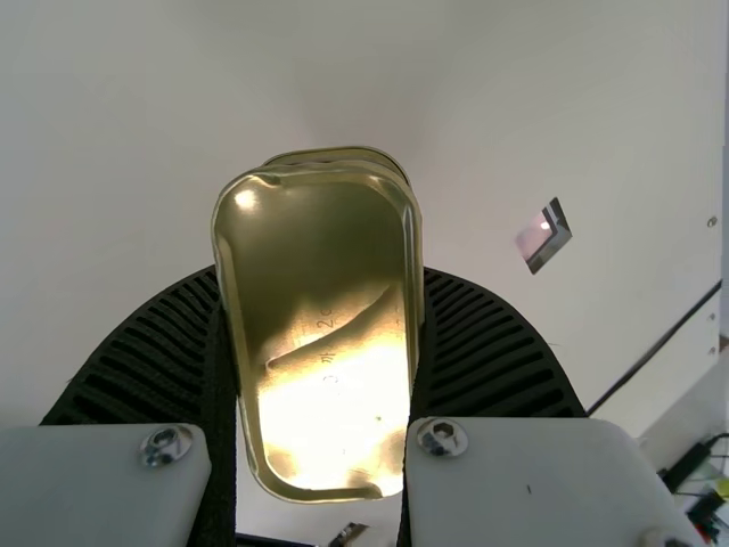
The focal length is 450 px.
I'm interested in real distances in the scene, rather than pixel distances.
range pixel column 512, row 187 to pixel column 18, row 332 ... 326mm
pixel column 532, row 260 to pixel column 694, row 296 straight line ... 398mm
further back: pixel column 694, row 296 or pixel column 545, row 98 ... pixel column 694, row 296
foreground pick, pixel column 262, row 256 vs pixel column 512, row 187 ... pixel column 262, row 256
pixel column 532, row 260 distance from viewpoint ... 402mm
